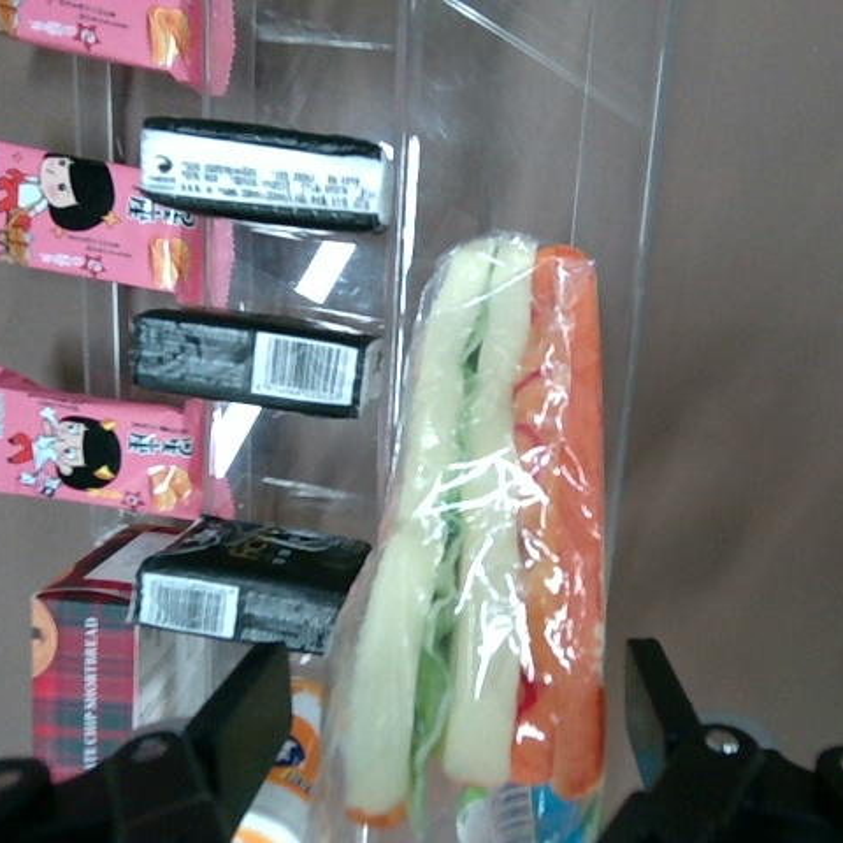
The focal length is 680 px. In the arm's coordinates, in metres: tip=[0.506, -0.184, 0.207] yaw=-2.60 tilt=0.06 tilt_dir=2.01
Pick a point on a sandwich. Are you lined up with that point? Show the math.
Sandwich: pixel (489, 527)
Spot straight below the gripper: (462, 654)
Offset right in the picture ≈ 0.007 m
Offset up in the picture ≈ 0.032 m
Picture right, in the arm's axes = (cos(yaw), sin(yaw)) = (cos(-2.60), sin(-2.60)) = (-0.857, -0.516)
Picture up, in the arm's axes = (-sin(yaw), cos(yaw)) = (0.516, -0.857)
Move = offset right × picture right + offset up × picture up = 0.007 × (-0.857, -0.516) + 0.032 × (0.516, -0.857) = (0.011, -0.031) m
Goal = tip + move = (0.506, -0.184) + (0.011, -0.031) = (0.517, -0.215) m
Distance to move = √(0.011² + (-0.031)²) = 0.033 m
Lined up (within 0.02 m)? 0.033 ≥ 0.02, so no
